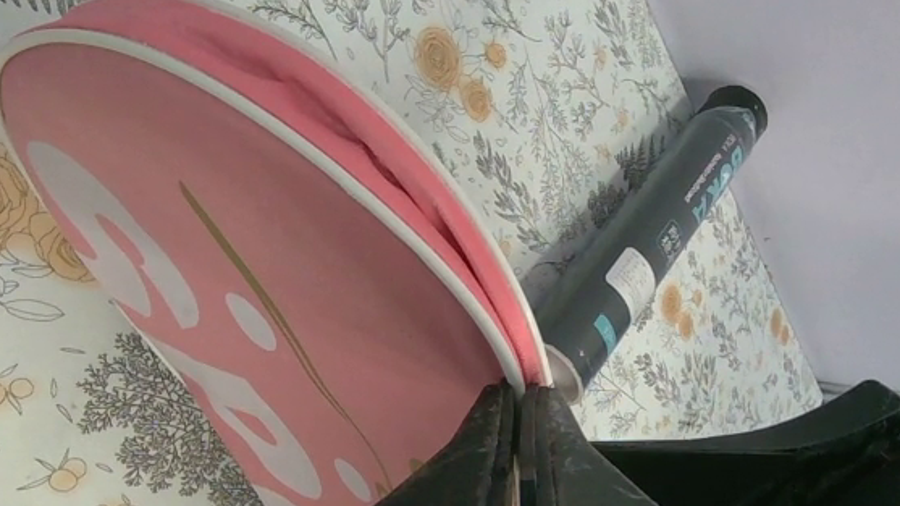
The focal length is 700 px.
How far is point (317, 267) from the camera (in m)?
0.158
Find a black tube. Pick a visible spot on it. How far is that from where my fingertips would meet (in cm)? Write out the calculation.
Where the fingertips would meet: at (526, 399), depth ≈ 14.9 cm
Black tube: at (601, 295), depth ≈ 50.4 cm
Forward = object depth - fingertip depth = 50.4 - 14.9 = 35.5 cm
Right of the fingertips ≈ 4.9 cm
Down from the fingertips ≈ -3.1 cm
Total distance = √(forward² + right² + down²) = √(35.5² + 4.9² + (-3.1)²) = 36.0 cm
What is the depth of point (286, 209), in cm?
14.9
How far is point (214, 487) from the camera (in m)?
0.348
